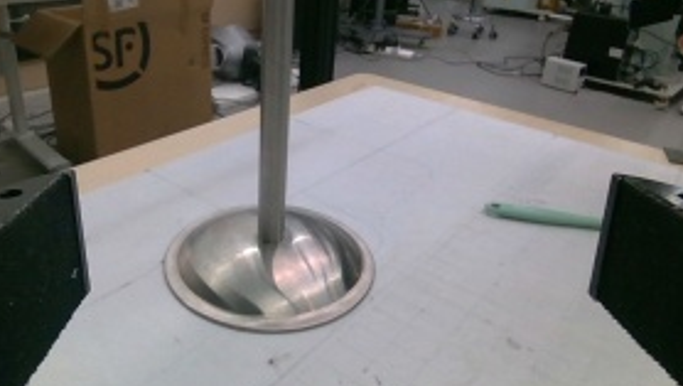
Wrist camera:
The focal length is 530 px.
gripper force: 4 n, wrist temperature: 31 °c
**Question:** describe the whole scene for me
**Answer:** a table with a white surface and a light wood edge holds a shiny round metal piece with a pole rising from it, plus a pale green handle to the right. dark gripper jaws poke in from both sides. behind the table there's a cardboard box marked sf, and the grey floor has cables and equipment on it.

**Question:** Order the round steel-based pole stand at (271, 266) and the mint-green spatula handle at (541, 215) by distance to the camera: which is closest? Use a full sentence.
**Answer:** The round steel-based pole stand at (271, 266) and the mint-green spatula handle at (541, 215) differ in depth, and the closer of them is the round steel-based pole stand.

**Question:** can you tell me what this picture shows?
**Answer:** a round, shiny metal piece with an upright metal pole sits on a white-covered table between two dark gripper jaws, with a green handle off to the right.

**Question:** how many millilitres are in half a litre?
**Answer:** 500 millilitres

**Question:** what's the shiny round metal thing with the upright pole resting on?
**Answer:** the white-covered table

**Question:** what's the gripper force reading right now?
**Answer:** 4 n

